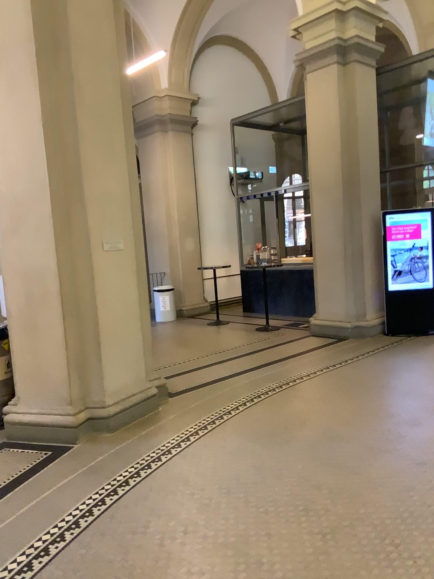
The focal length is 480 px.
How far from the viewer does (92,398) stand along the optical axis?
163 inches

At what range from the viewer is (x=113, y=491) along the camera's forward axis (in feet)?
10.1

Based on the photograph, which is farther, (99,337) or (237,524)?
(99,337)

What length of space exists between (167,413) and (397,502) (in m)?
2.22

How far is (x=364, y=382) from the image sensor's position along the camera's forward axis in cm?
484

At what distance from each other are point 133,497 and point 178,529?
47 cm

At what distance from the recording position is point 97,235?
13.5ft

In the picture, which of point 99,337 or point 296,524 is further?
point 99,337

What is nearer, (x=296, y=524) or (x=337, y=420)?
(x=296, y=524)

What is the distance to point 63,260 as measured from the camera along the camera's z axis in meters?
3.93

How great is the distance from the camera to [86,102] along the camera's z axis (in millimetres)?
4031

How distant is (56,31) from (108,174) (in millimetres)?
1160

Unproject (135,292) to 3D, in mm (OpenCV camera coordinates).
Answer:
(-750, 80, 4488)

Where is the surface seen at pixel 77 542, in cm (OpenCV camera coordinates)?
(-74, 138, 256)

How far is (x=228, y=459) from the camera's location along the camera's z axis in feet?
11.2

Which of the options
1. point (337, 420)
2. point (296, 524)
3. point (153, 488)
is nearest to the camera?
point (296, 524)

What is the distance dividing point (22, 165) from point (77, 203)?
1.73 ft

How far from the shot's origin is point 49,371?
13.1 feet

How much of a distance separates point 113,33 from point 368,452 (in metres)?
4.04

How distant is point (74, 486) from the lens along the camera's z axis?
10.4 ft

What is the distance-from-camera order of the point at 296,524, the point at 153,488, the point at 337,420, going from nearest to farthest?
the point at 296,524
the point at 153,488
the point at 337,420

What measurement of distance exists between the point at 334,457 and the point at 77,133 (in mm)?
3190

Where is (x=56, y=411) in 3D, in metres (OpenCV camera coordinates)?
(-1.33, 1.07, 4.01)
